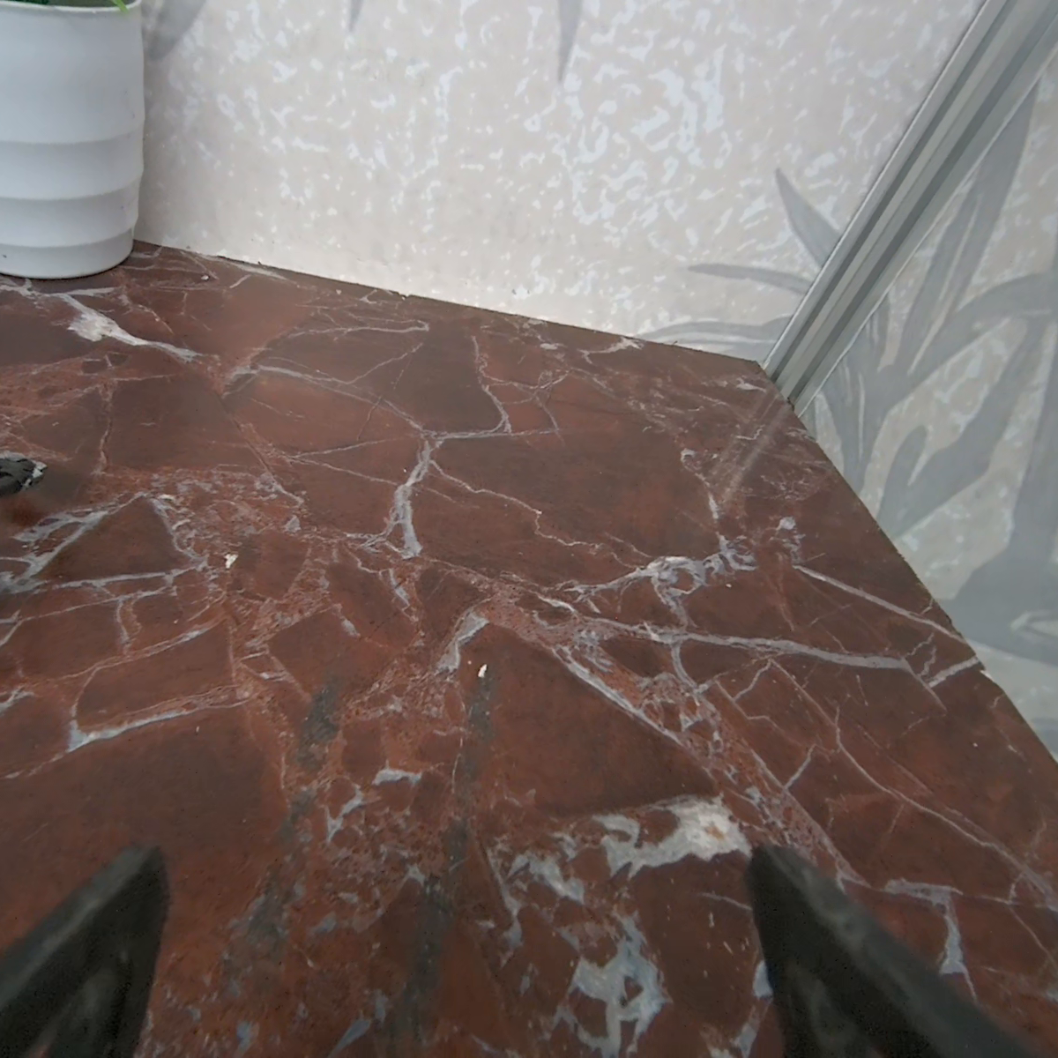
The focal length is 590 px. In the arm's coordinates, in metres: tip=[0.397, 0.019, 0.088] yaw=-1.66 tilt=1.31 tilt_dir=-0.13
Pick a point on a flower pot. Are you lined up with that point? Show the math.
Flower pot: at (3, 85)
Going straight down, the gripper lands at: (397, 1001)
Error right in the picture ≈ -0.203 m
Error up in the picture ≈ 0.267 m
Picture right, in the arm's axes = (cos(yaw), sin(yaw)) = (cos(-1.66), sin(-1.66)) = (-0.089, -0.996)
Picture up, in the arm's axes = (-sin(yaw), cos(yaw)) = (0.996, -0.089)
Move = error right × picture right + error up × picture up = -0.203 × (-0.089, -0.996) + 0.267 × (0.996, -0.089) = (0.284, 0.178) m
Target = tip + move = (0.397, 0.019) + (0.284, 0.178) = (0.681, 0.197) m
Distance to move = √(0.284² + 0.178²) = 0.335 m
Lined up (within 0.02 m)? 0.335 ≥ 0.02, so no
